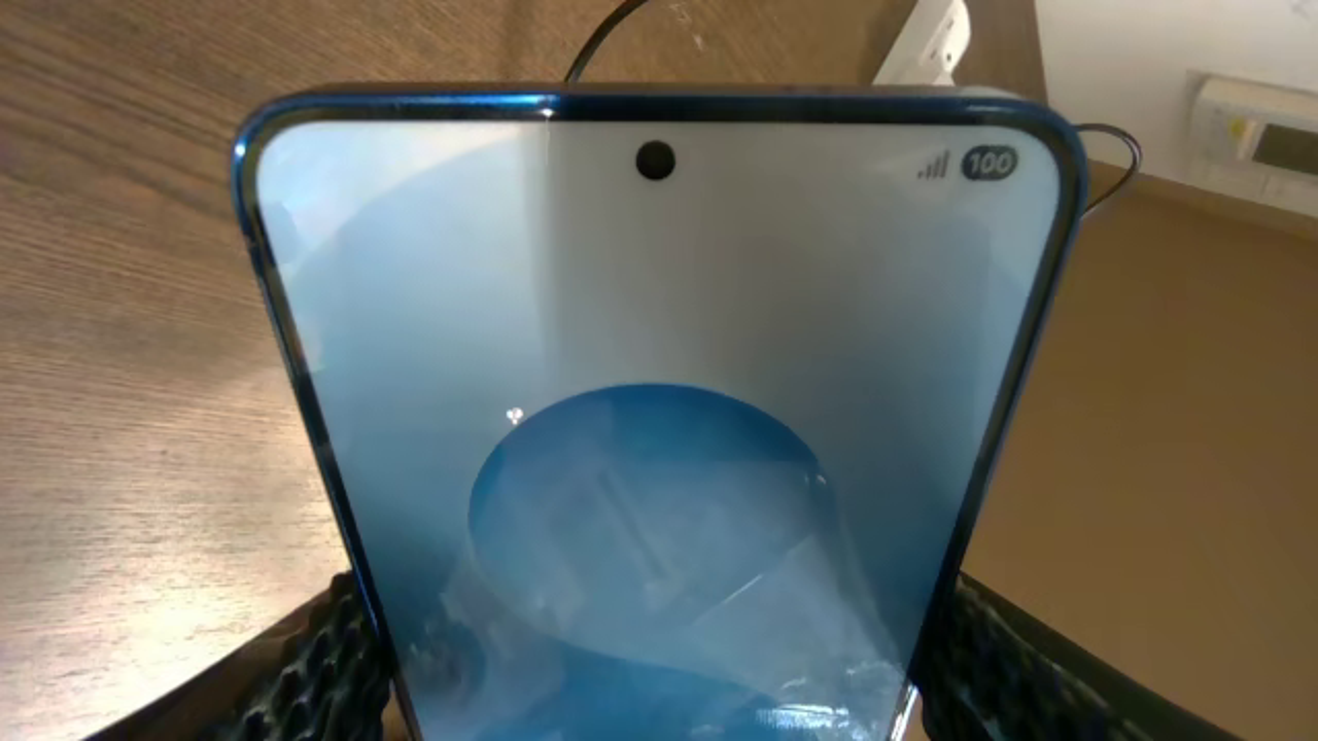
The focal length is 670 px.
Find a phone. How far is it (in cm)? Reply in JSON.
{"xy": [655, 305], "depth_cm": 6.7}
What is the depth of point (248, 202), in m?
0.062
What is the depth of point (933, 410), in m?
0.072
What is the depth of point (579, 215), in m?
0.063
